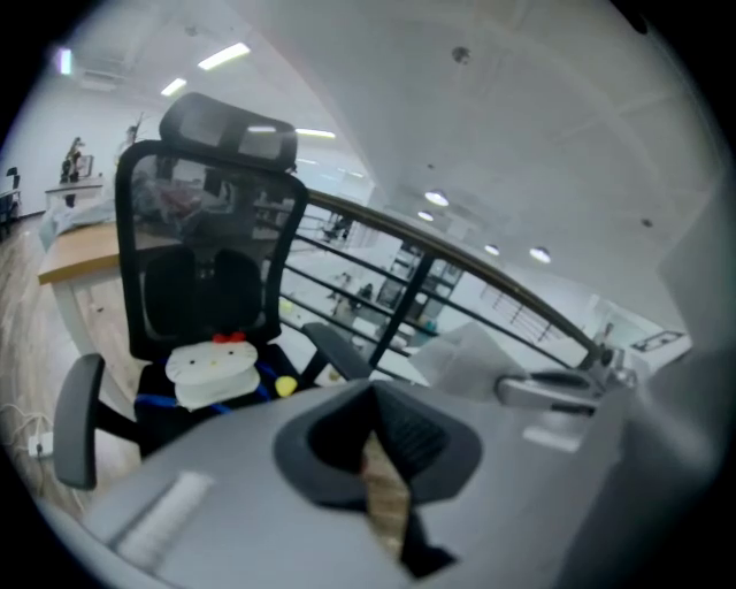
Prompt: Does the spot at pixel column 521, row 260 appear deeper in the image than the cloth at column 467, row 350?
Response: Yes.

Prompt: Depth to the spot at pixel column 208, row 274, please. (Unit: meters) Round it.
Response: 0.35 m.

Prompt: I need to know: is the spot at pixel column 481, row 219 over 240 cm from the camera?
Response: Yes.

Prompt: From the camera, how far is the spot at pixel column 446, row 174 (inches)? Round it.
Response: 138 in.

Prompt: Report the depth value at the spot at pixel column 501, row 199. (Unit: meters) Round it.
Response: 3.40 m.

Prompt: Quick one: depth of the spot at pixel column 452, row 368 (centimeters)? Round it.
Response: 15 cm.

